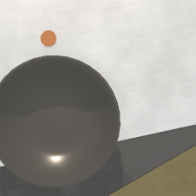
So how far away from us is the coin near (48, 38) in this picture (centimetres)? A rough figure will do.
44 centimetres

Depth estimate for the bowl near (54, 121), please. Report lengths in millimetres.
440 millimetres

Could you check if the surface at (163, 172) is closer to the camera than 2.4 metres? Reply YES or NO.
YES

